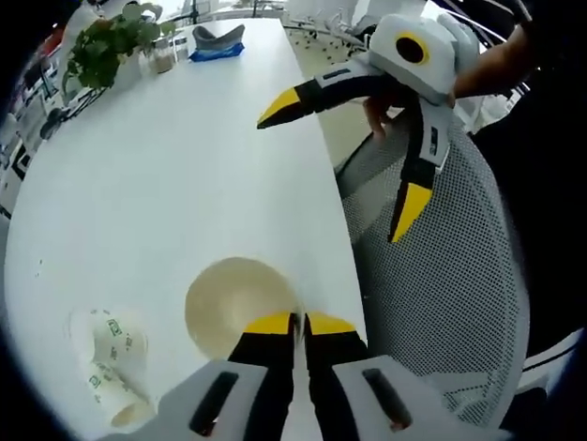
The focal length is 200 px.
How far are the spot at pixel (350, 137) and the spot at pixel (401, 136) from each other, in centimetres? 163.6
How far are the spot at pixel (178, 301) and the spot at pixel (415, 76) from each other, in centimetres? 31.0
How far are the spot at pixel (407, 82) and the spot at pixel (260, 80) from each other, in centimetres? 38.1
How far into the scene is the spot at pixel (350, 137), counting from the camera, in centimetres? 163.7
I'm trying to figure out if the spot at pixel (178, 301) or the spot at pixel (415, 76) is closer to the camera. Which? spot at pixel (415, 76)
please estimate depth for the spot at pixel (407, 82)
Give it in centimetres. 11.6
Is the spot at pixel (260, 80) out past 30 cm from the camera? yes
